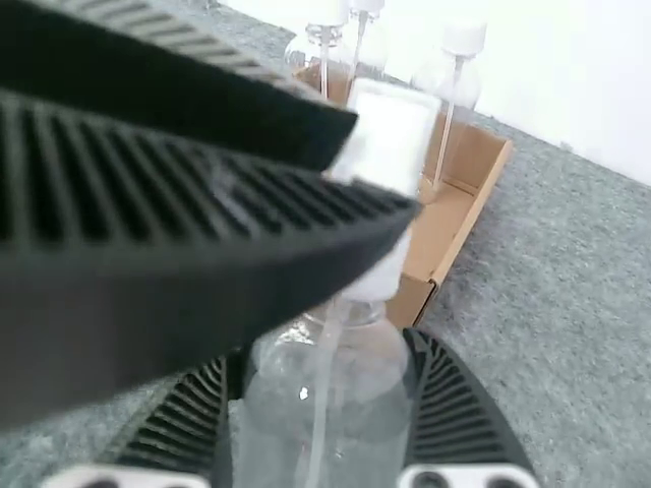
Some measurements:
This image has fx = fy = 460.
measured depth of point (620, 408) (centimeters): 22.8
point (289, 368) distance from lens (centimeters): 10.0
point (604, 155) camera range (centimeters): 47.4
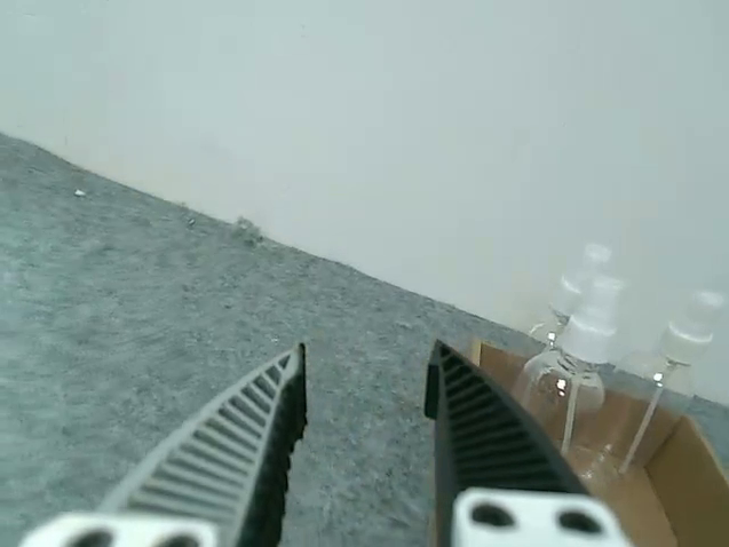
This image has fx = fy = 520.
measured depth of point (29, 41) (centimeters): 55.1
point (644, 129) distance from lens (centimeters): 45.1
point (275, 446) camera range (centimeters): 9.7
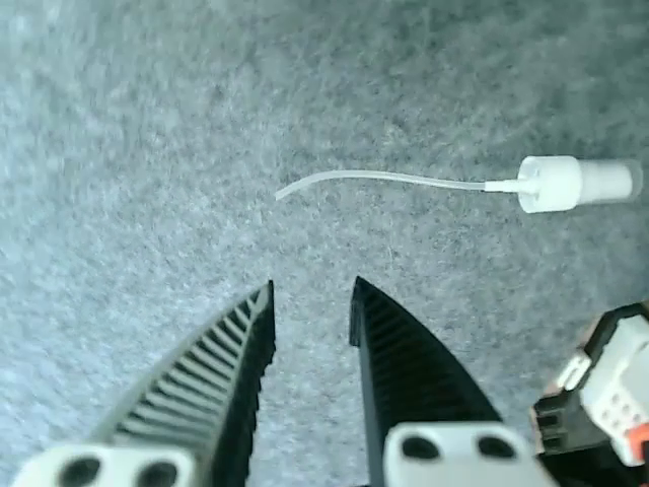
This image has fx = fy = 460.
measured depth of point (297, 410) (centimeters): 25.1
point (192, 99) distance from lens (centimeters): 18.9
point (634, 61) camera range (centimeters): 17.9
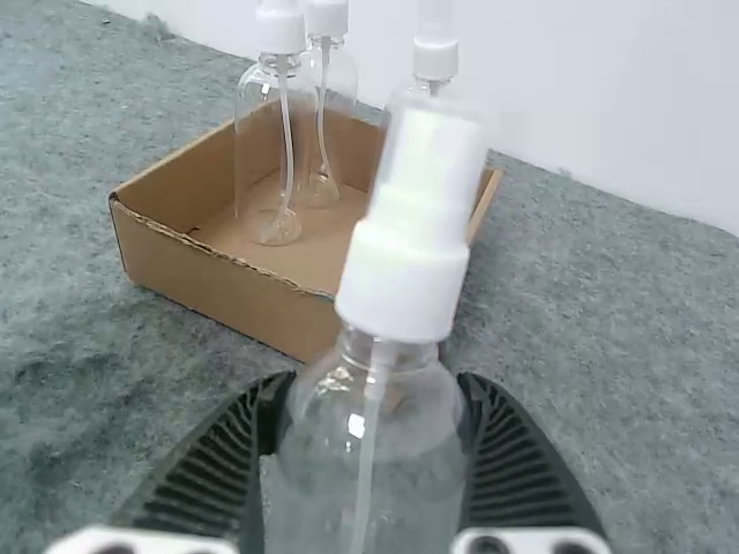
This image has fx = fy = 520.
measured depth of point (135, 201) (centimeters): 28.7
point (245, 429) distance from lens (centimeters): 10.3
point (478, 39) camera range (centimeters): 47.3
